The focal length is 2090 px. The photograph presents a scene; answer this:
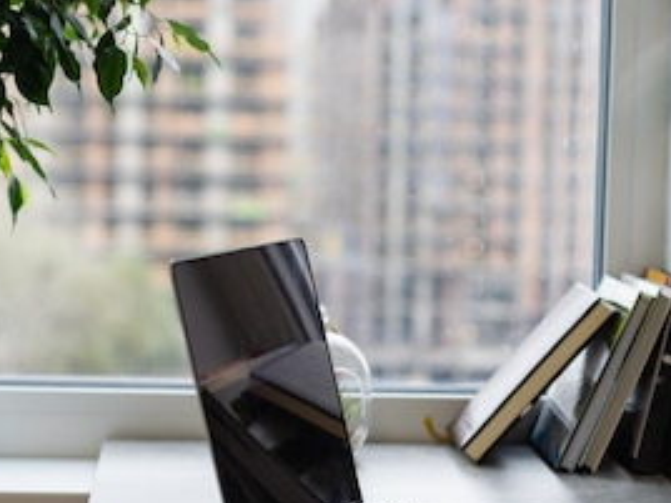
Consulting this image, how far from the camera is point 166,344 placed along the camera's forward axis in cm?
269

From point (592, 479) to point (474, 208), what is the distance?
0.50m

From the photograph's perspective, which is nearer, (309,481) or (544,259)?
(309,481)

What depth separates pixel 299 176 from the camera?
2718 millimetres

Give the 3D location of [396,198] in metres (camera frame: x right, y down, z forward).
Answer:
(0.08, -0.07, 2.73)

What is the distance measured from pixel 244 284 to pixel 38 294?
82 cm

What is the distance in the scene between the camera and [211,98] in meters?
2.71

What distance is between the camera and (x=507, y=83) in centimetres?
273

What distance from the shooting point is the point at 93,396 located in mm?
2643

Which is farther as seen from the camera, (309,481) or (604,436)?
(604,436)

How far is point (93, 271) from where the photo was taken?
8.80ft

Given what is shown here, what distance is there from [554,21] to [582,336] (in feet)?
1.67

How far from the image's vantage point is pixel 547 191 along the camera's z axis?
2743mm

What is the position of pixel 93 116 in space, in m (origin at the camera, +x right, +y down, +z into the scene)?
(-0.31, -0.17, 2.69)

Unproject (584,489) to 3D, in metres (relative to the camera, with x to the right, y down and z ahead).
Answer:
(0.27, 0.26, 2.29)

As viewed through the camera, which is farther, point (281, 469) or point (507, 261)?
point (507, 261)

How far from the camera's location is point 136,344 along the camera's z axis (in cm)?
268

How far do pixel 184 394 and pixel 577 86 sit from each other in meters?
0.65

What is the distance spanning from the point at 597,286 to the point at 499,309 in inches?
5.2

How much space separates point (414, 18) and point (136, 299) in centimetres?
51

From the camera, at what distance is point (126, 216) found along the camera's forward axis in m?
2.69
